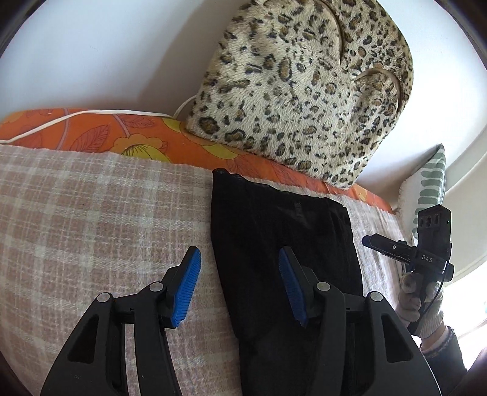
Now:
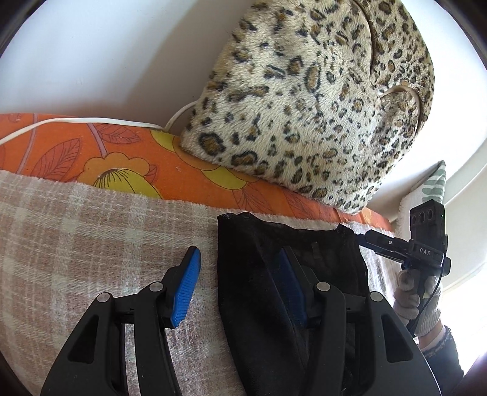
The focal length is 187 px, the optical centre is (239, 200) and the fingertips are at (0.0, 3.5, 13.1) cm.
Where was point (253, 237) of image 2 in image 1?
[242, 195]
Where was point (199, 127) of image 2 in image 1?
[199, 113]
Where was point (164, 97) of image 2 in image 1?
[171, 93]
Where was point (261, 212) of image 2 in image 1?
[249, 176]
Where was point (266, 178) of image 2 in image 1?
[255, 151]
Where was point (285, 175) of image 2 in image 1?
[270, 148]
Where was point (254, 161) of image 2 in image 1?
[242, 137]
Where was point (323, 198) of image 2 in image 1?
[308, 169]
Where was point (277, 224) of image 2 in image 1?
[262, 184]
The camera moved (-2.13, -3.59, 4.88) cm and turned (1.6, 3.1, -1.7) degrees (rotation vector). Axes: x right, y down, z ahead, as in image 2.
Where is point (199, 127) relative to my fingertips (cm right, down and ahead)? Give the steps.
Same point in image 1: (199, 113)
Lens distortion: too large to triangulate
Estimated depth ~ 15.6 cm
Right of the camera ~ -3.6 cm
Down from the camera ~ -6.6 cm
From the fingertips = (right, down, depth) - fingertips = (-3.6, -6.6, 15.6) - (0.0, 3.5, 13.1) = (-3.6, -10.1, 2.5) cm
Between the fingers? no
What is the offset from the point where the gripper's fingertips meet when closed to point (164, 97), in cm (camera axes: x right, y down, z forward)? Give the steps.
Same point in image 1: (171, 93)
Lens distortion: too large to triangulate
Estimated depth ~ 19.8 cm
Right of the camera ~ -9.6 cm
Down from the camera ~ -13.2 cm
From the fingertips = (right, down, depth) - fingertips = (-9.6, -13.2, 19.8) - (0.0, 3.5, 13.1) = (-9.6, -16.7, 6.7) cm
Between the fingers? no
